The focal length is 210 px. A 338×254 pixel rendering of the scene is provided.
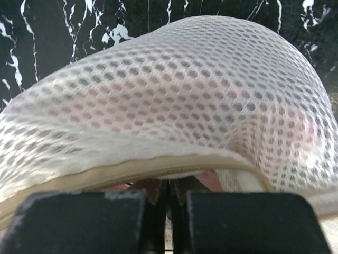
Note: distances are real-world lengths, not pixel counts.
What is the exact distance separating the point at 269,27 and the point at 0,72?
10.06 inches

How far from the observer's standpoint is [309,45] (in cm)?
13.8

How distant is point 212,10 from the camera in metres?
0.146

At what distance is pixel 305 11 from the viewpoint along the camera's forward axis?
0.436 ft

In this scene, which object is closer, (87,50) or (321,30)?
(321,30)

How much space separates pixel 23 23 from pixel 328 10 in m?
0.242

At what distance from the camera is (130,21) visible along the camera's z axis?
0.532 ft

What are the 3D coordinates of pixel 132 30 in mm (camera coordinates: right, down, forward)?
(-31, -79, 165)

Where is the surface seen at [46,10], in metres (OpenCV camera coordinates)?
(-0.108, -0.103, 0.177)

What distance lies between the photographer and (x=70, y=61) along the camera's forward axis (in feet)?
0.614

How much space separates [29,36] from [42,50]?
0.016m

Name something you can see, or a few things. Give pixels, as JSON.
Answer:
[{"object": "bra", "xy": [212, 180]}, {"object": "laundry bag", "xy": [185, 79]}]

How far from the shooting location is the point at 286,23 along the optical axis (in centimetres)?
13.7

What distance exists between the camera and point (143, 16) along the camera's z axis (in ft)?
0.520

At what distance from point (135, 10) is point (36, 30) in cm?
9.9

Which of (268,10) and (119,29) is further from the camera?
(119,29)

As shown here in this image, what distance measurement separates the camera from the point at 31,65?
0.655 feet

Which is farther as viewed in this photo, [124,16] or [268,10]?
[124,16]
